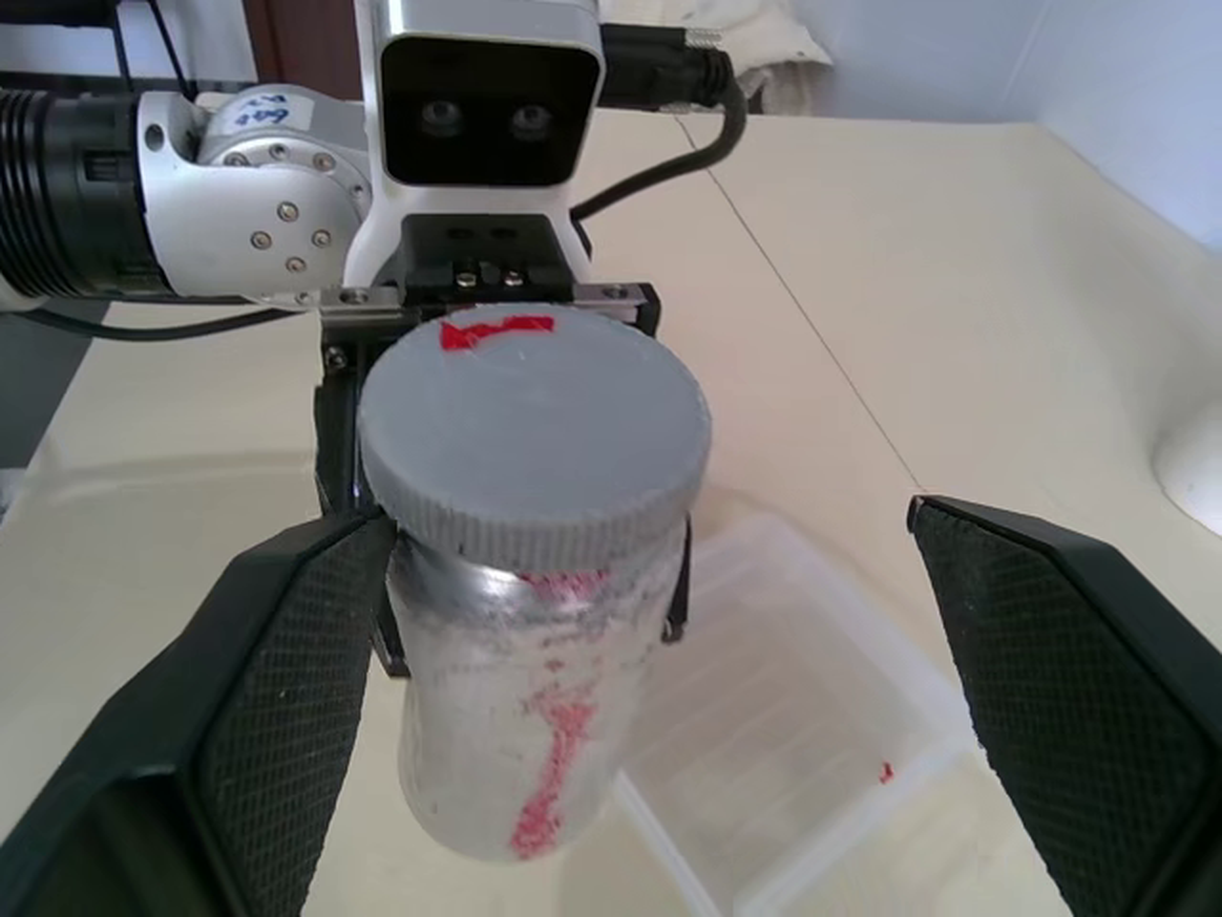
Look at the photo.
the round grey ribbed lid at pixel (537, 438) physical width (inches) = 1.8
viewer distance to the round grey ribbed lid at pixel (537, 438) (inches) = 3.8
